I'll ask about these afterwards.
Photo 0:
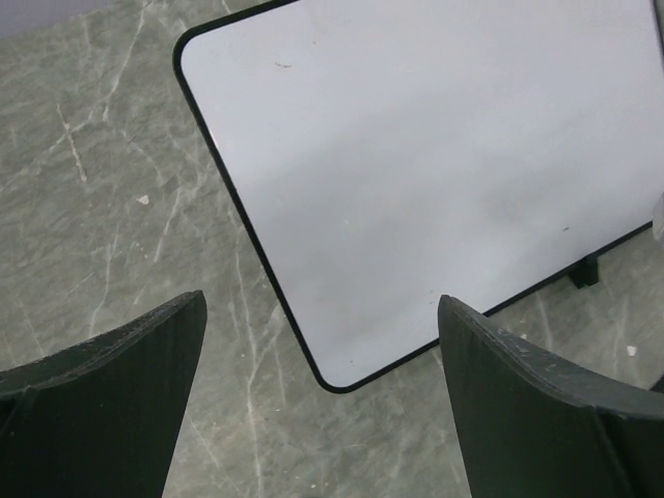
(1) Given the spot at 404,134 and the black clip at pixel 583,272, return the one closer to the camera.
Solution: The spot at 404,134
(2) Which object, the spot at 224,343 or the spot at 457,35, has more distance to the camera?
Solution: The spot at 224,343
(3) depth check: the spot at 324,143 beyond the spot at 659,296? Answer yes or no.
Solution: No
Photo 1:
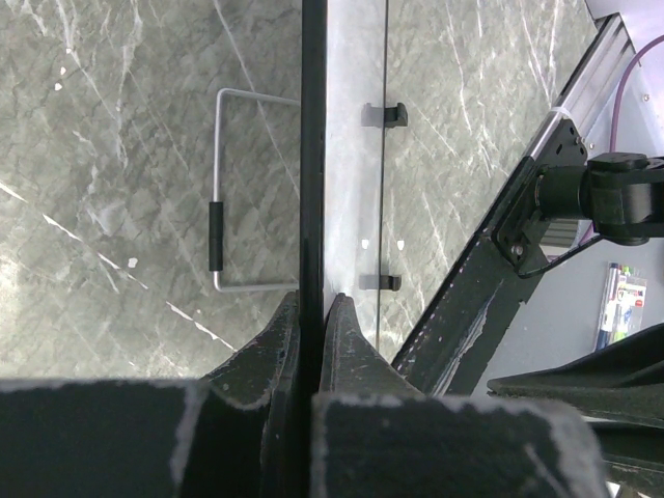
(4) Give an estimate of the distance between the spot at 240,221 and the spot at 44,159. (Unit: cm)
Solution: Roughly 13.6 cm
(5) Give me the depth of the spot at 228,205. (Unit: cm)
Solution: Roughly 35.0 cm
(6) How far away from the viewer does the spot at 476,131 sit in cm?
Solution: Roughly 48.6 cm
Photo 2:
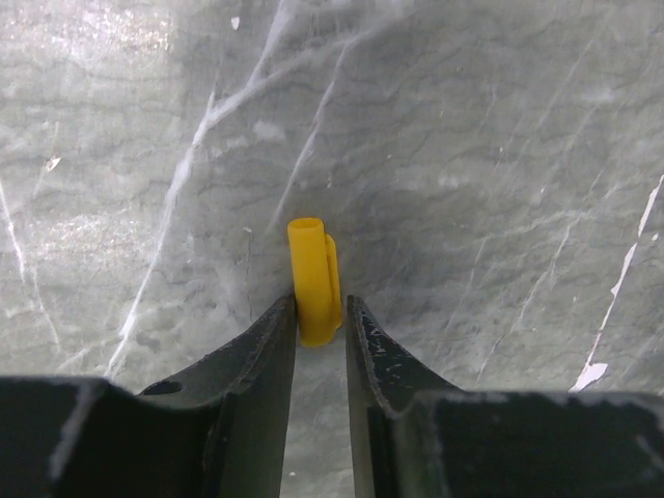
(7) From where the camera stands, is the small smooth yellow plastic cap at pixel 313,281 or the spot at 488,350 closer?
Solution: The small smooth yellow plastic cap at pixel 313,281
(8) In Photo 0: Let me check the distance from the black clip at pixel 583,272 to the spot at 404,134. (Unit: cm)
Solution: Roughly 22.8 cm
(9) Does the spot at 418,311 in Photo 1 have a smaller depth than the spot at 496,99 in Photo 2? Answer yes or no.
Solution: No
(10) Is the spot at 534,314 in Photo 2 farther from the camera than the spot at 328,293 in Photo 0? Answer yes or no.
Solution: No
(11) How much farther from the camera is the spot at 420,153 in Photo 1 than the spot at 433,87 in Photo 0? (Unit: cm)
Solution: 9.4 cm
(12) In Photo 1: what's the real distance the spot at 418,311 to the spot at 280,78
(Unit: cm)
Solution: Roughly 26.2 cm
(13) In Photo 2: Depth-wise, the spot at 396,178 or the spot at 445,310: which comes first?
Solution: The spot at 396,178
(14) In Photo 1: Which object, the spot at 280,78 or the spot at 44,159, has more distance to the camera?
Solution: The spot at 280,78
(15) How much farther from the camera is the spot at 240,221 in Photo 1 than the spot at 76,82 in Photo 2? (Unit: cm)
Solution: 24.0 cm
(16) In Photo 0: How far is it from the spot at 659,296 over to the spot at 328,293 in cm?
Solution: Roughly 34.5 cm
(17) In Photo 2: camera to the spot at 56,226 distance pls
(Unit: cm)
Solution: Roughly 12.8 cm
